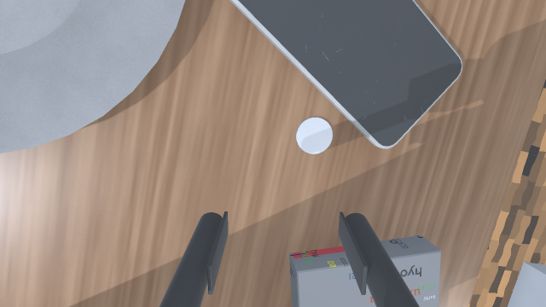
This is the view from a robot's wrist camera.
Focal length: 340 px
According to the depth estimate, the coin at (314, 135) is 8.2 inches from the camera.
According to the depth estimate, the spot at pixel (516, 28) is 8.6 inches from the camera.
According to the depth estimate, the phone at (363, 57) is 7.8 inches from the camera.
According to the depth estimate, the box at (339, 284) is 8.2 inches from the camera.
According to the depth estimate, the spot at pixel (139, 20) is 6.7 inches from the camera.
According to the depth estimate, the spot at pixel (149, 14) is 6.7 inches from the camera.
